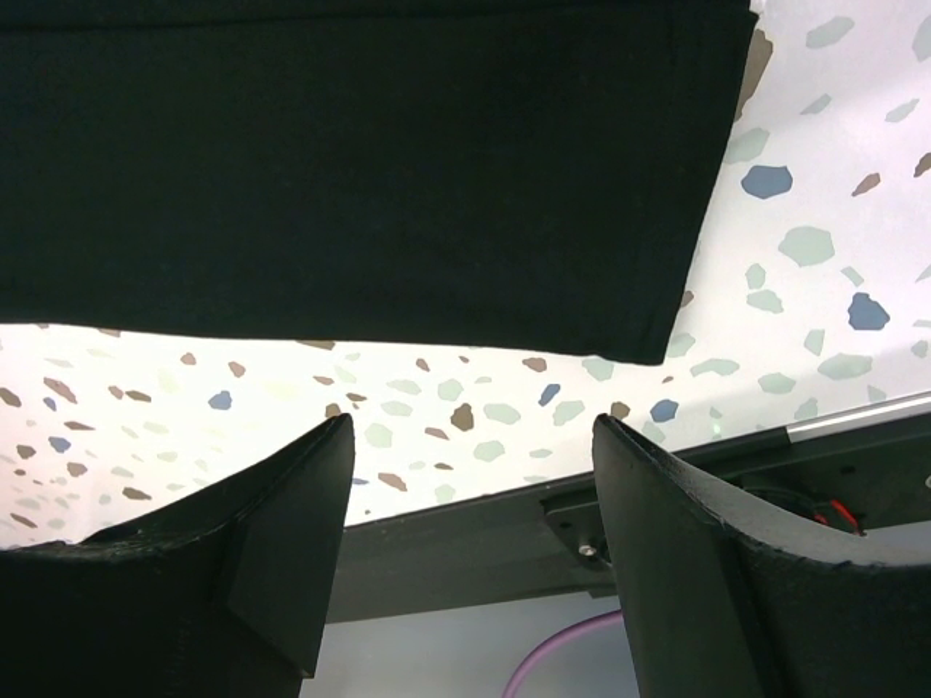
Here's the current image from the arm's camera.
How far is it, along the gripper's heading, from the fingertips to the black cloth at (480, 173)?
Estimated 0.091 metres.

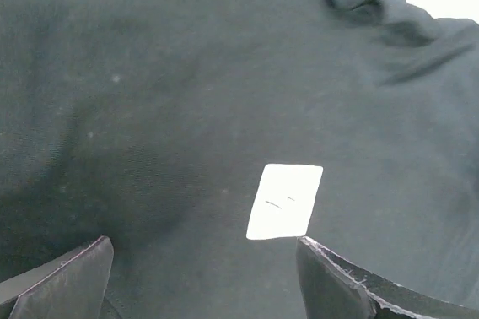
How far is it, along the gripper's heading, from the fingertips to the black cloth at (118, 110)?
Estimated 0.039 metres.

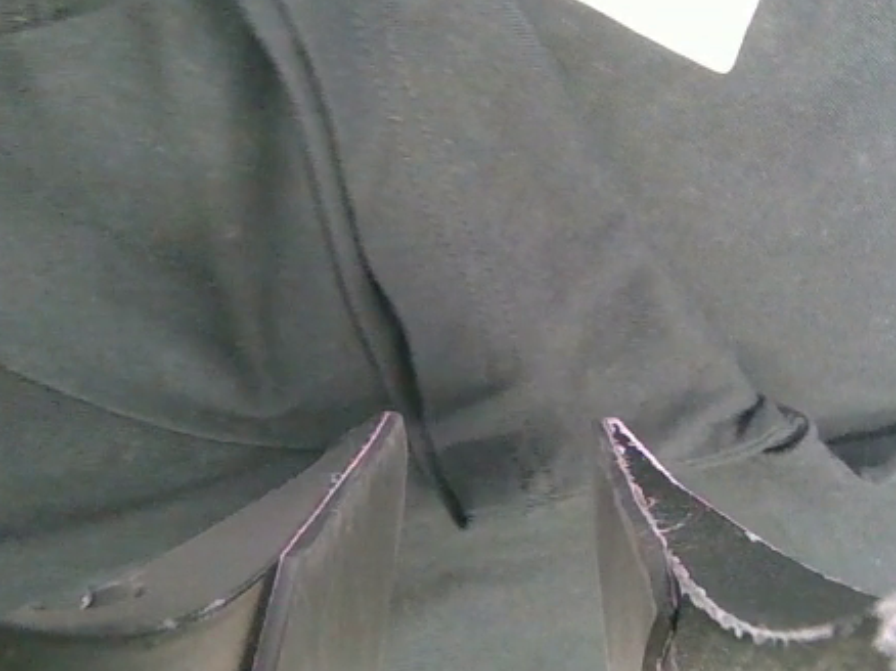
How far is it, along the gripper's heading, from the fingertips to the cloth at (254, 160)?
Estimated 0.034 metres.

